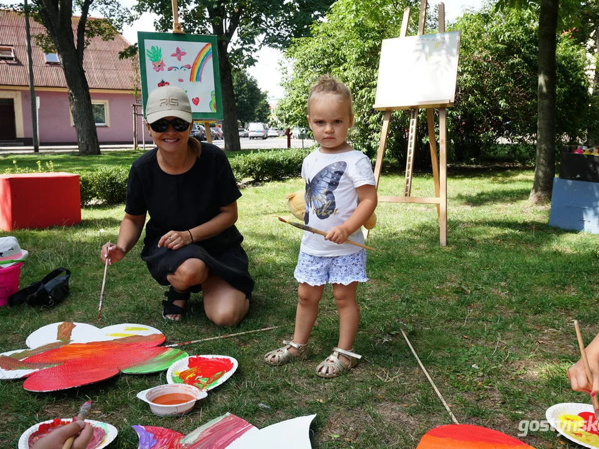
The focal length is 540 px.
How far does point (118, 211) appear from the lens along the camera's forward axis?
6146 mm

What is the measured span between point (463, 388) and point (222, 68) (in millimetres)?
13888

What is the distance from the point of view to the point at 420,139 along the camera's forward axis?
900 cm

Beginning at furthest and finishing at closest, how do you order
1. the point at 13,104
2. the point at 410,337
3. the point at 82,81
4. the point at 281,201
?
the point at 13,104 > the point at 82,81 > the point at 281,201 > the point at 410,337

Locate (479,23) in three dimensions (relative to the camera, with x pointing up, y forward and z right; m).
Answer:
(3.33, 8.90, 2.98)

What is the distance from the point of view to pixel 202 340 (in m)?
2.58

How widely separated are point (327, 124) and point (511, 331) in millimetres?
1385

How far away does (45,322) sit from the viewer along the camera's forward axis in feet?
9.35

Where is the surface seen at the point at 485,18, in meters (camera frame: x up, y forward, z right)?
(3.45, 9.00, 3.10)

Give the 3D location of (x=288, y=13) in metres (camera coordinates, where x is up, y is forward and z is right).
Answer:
(6.10, 15.64, -0.31)

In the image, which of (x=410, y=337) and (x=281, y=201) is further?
(x=281, y=201)

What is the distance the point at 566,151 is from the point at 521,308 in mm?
2493

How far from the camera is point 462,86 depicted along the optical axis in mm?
8496

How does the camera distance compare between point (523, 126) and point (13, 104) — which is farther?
point (13, 104)

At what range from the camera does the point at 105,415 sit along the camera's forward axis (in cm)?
195

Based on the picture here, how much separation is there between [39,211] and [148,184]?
2920mm

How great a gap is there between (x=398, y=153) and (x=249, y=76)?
152ft

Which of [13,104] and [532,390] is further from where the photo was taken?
[13,104]

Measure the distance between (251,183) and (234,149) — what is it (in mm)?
7016

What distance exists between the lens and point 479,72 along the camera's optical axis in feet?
28.4

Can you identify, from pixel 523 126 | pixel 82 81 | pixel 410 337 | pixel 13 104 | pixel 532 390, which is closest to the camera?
pixel 532 390

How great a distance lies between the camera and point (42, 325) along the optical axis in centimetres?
281

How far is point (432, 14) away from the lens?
22.8 m
